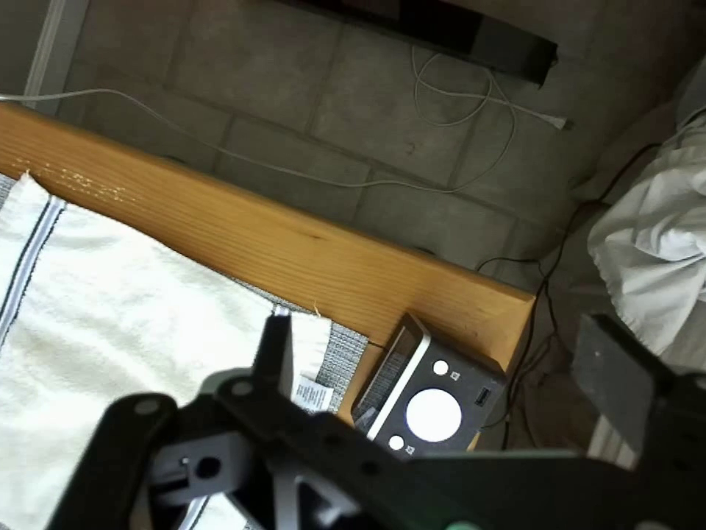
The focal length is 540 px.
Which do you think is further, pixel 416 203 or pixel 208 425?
pixel 416 203

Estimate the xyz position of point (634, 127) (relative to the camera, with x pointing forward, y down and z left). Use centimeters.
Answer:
(96.7, -24.1, -49.4)

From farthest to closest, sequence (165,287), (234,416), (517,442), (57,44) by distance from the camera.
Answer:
(57,44) > (517,442) > (165,287) > (234,416)

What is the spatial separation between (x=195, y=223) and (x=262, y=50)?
0.738 m

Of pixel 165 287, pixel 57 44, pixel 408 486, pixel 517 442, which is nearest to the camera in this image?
pixel 408 486

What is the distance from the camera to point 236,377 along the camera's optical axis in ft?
0.386

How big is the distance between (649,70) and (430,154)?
1.407ft

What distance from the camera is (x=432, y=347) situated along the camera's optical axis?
0.391 meters

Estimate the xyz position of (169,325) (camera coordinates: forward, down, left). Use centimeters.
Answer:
(46.8, 5.3, 16.1)

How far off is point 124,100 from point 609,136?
0.984 meters

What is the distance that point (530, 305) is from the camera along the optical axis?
0.452m

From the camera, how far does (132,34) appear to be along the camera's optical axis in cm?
111.9

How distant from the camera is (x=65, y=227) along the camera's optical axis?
0.472 meters

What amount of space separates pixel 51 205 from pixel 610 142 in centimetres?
96.8

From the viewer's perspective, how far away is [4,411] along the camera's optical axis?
0.486 metres

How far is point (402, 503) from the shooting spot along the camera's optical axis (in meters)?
0.075

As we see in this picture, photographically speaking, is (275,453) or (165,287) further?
(165,287)

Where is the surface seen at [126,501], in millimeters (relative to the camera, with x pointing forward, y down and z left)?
(83, 37, 35)

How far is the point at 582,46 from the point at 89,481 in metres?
1.154

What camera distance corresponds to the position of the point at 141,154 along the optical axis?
47.3 cm

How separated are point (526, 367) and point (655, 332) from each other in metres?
0.454

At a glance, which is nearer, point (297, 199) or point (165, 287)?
point (165, 287)

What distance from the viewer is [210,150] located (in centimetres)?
113.2
